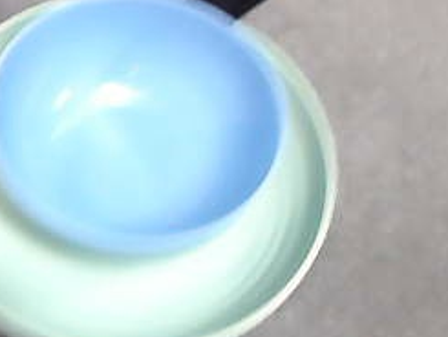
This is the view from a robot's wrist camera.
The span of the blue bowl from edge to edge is 140 mm.
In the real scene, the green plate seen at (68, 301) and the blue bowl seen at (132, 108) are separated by 127 mm, point to point.
